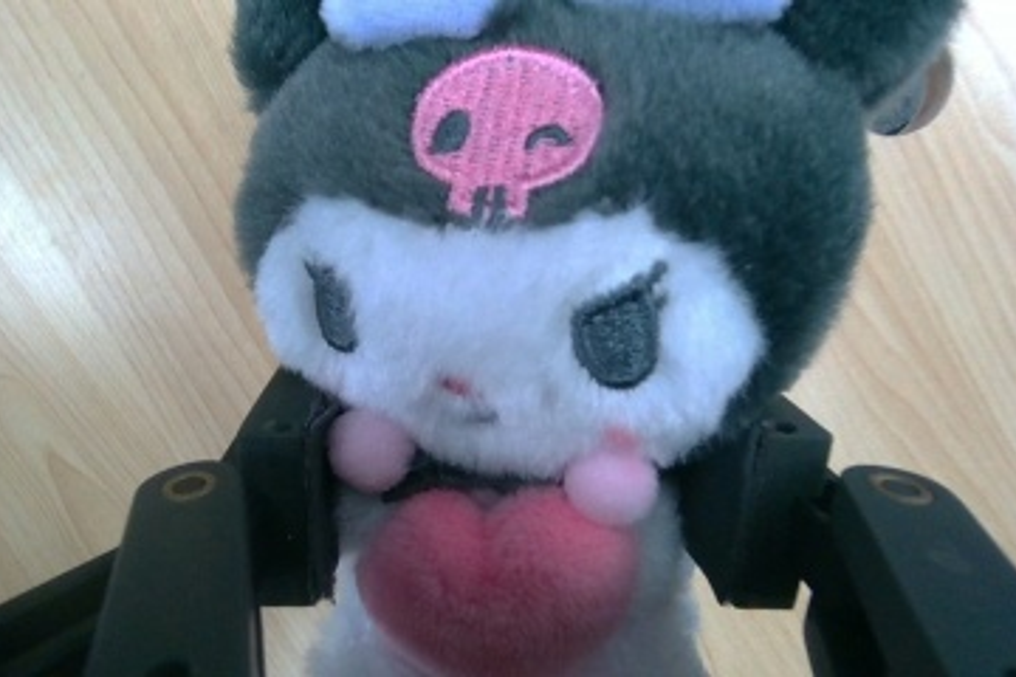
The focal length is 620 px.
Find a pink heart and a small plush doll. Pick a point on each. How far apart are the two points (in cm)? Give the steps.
Pink heart: pixel (495, 585), depth: about 7.1 cm
Small plush doll: pixel (554, 196), depth: about 6.2 cm
Offset across the image: about 4.3 cm
Depth offset = 7.1 - 6.2 = 0.9 cm
Distance = sqrt(offset across the image^2 + depth offset^2) = sqrt(4.3^2 + 0.9^2) = 4.4 cm
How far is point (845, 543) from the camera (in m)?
0.07
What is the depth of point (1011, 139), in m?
0.27
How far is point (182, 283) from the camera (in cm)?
27.4
